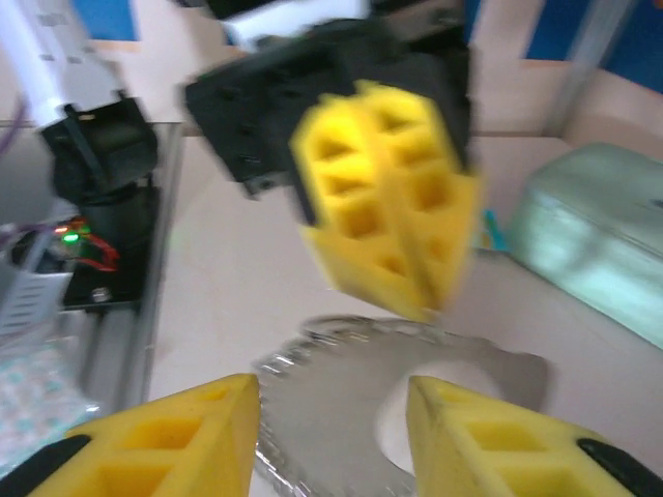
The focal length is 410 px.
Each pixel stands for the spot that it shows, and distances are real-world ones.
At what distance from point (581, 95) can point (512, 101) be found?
0.432 ft

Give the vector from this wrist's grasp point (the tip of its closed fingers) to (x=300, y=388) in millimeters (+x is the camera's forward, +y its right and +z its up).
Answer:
(224, -24, -76)

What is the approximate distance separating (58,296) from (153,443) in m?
0.37

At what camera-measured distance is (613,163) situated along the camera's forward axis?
1.647 feet

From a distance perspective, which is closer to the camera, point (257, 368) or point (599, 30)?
point (257, 368)

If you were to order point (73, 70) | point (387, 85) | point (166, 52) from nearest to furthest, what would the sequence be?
point (387, 85), point (73, 70), point (166, 52)

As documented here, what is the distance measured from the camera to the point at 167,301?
38.0 cm

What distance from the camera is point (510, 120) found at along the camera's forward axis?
0.81 metres

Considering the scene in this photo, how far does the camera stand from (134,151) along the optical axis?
1.150ft

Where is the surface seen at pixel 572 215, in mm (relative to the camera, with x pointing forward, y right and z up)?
(409, 246, 33)

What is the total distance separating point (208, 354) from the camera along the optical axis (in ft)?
1.12

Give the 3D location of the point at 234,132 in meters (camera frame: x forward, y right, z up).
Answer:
(0.138, -0.032, 0.040)

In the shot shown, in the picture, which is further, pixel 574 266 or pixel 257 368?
pixel 574 266

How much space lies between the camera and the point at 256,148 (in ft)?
0.48

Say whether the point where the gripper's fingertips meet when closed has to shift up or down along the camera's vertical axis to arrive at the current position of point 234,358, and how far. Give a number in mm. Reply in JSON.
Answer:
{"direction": "down", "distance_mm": 59}

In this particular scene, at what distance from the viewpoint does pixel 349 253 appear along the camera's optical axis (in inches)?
4.20

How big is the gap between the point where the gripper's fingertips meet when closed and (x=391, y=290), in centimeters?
2.9

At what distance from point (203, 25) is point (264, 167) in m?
0.56

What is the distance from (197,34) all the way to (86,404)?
1.748 ft

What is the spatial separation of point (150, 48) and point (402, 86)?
2.022 feet

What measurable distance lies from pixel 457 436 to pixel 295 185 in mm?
74

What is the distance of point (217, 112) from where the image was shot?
131 millimetres

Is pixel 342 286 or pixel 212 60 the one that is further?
pixel 212 60

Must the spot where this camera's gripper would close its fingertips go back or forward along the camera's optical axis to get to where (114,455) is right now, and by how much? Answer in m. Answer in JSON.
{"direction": "back", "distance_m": 0.035}

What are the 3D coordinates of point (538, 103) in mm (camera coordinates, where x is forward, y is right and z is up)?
(798, 413, 288)

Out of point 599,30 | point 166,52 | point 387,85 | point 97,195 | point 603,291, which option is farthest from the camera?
point 599,30

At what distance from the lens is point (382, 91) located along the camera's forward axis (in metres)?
0.12
